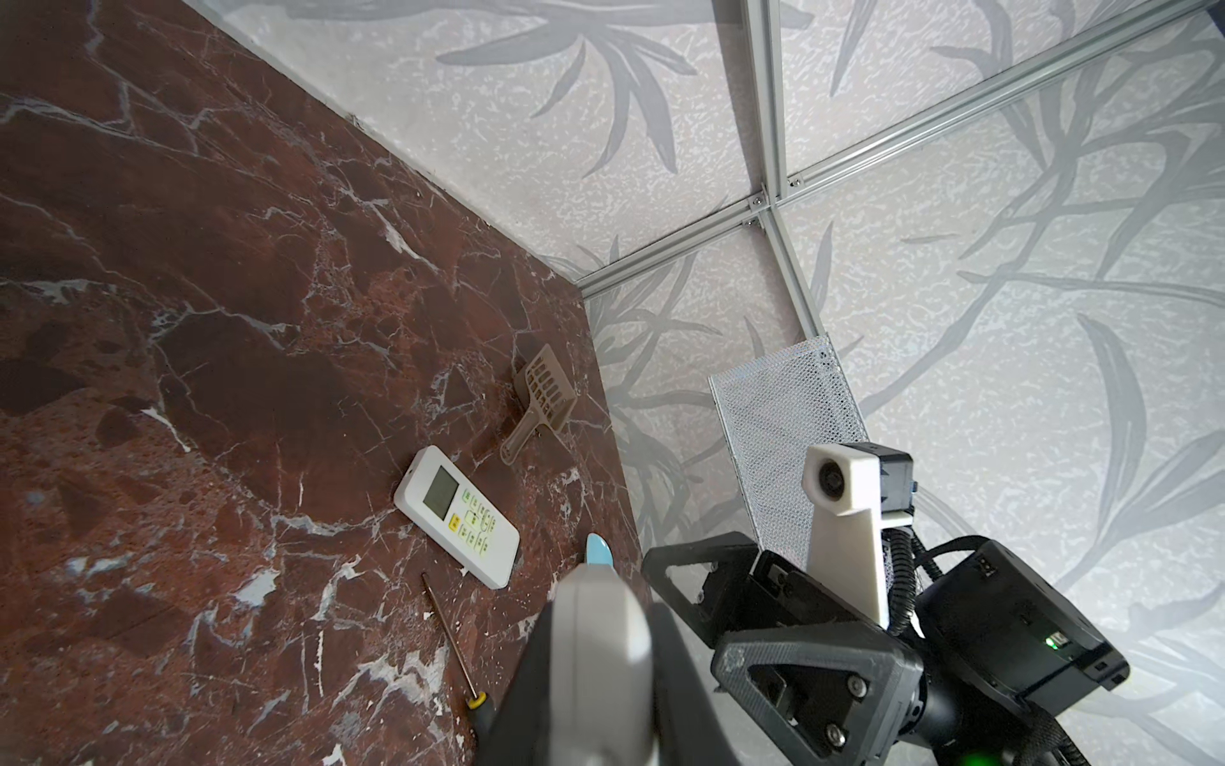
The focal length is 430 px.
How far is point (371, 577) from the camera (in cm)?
29.5
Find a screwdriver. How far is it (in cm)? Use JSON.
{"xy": [478, 711], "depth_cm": 33.3}
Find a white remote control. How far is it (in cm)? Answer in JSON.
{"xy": [440, 498], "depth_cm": 34.9}
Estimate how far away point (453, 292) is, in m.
0.473
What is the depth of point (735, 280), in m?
0.776
